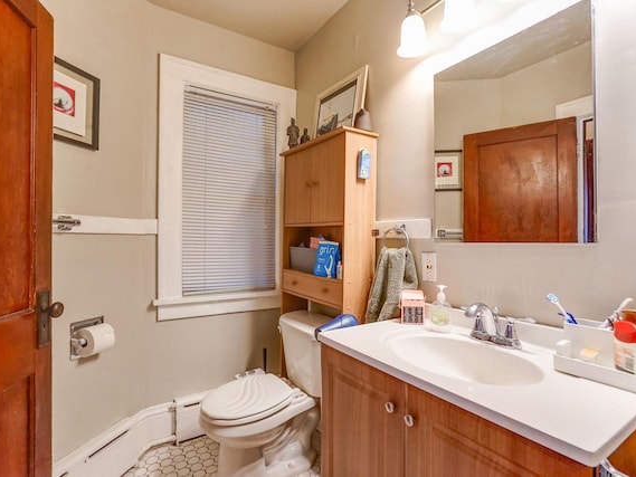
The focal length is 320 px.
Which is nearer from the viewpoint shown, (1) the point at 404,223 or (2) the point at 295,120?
(1) the point at 404,223

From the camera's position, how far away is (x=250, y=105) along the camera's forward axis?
7.02 feet

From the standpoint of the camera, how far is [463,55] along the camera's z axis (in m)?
1.24

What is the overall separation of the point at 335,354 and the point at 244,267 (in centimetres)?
119

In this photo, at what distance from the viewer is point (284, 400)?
4.78 ft

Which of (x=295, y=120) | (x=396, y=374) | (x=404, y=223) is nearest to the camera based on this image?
(x=396, y=374)

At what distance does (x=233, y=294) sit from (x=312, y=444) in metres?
0.96

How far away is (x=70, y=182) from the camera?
4.58ft

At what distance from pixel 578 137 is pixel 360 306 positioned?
99 centimetres

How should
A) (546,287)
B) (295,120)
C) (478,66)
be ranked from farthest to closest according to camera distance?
(295,120), (478,66), (546,287)

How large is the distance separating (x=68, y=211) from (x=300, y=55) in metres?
1.75

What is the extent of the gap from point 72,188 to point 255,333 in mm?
1310

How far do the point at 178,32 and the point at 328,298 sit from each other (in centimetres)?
177

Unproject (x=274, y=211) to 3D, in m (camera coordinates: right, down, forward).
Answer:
(-0.30, -0.18, 2.22)

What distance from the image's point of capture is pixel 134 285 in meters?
1.71

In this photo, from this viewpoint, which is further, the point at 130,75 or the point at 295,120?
the point at 295,120

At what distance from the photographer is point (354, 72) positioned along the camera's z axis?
1760 millimetres

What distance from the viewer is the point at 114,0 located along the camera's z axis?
1.60 m

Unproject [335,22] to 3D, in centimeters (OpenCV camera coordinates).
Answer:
(10, -128, 191)

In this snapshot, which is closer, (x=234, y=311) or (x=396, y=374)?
(x=396, y=374)

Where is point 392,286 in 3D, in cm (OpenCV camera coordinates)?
(31, 20, 134)

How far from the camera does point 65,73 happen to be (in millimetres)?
1354

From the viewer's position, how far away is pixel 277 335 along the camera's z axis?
7.31 ft
